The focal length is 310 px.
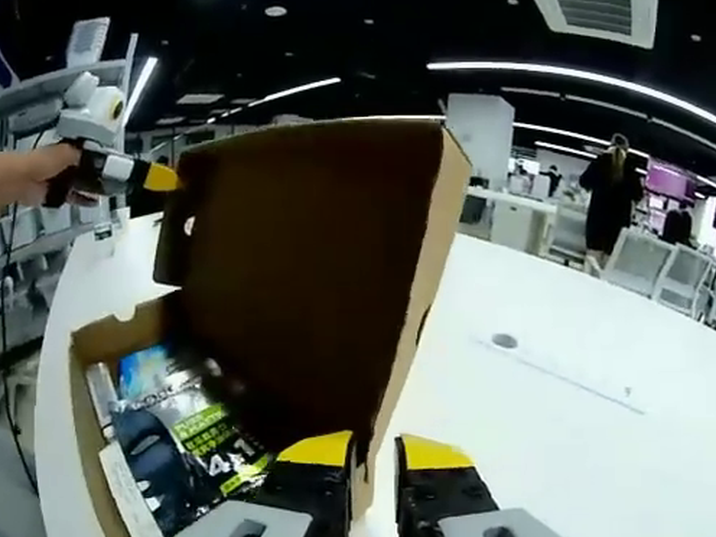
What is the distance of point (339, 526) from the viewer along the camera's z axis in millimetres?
52

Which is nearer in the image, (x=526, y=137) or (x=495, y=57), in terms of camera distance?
(x=495, y=57)

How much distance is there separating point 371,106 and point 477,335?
612.0cm

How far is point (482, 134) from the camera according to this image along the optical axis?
488.9 centimetres

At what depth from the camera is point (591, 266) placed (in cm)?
165.1

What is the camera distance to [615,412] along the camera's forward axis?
24.6 cm

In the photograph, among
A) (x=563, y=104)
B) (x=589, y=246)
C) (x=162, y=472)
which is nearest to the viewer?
(x=162, y=472)

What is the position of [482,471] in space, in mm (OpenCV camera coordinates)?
(107, 175, 206)

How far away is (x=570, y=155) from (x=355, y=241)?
22.551 ft

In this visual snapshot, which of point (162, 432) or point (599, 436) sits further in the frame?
point (599, 436)

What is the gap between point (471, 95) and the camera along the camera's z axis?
4.783 metres

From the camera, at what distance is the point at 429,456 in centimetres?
8.1

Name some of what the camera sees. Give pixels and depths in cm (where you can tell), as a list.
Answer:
- round socket [504, 341]: 40.5 cm
- brown cardboard shoe box [100, 462]

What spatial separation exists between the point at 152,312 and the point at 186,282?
0.186ft

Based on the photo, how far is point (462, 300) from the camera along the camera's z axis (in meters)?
0.529

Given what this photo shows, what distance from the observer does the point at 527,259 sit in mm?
824

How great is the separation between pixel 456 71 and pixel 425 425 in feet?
17.212

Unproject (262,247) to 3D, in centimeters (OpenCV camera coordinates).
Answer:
(-7.4, -1.7, 22.7)
